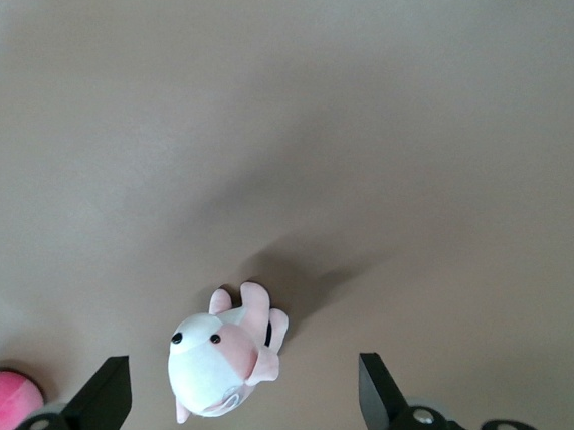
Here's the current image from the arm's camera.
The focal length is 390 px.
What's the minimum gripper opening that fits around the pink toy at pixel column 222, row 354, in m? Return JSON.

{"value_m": 0.105}

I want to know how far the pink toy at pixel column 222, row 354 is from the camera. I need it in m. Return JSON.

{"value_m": 0.418}

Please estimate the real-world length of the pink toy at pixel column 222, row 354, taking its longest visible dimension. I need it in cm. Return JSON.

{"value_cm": 17.2}

